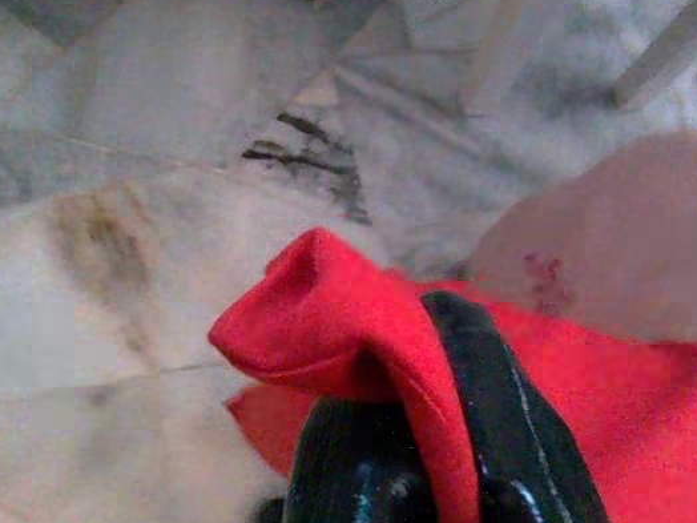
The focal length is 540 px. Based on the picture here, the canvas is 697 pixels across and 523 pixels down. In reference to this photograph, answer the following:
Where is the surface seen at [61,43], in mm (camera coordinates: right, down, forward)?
(-417, -317, 808)

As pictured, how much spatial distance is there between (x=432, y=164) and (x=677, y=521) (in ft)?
2.442

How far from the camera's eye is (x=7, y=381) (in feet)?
2.095

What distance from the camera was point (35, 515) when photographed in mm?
598

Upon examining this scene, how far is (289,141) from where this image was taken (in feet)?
2.572

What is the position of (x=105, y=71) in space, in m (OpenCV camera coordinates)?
(-0.349, -0.274, 0.796)

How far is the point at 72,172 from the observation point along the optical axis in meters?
0.729

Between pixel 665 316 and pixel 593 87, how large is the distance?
0.548m

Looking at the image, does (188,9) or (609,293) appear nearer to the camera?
(609,293)

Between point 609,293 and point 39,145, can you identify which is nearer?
point 609,293

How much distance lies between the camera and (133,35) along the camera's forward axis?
82.2 centimetres

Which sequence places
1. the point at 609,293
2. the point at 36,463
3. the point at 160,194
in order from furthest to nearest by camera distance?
1. the point at 160,194
2. the point at 36,463
3. the point at 609,293

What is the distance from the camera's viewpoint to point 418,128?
81.8 cm

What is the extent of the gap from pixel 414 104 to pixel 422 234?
215 millimetres

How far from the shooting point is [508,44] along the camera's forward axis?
26.63 inches

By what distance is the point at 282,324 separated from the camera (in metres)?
0.067

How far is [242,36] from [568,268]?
599 millimetres

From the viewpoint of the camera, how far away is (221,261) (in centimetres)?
71.7

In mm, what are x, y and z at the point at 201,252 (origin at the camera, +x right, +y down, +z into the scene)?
(-193, -12, 717)

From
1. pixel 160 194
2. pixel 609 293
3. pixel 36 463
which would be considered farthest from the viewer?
pixel 160 194

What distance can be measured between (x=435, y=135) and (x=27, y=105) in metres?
0.575

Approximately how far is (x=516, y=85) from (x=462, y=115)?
0.116m

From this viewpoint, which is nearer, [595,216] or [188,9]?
[595,216]
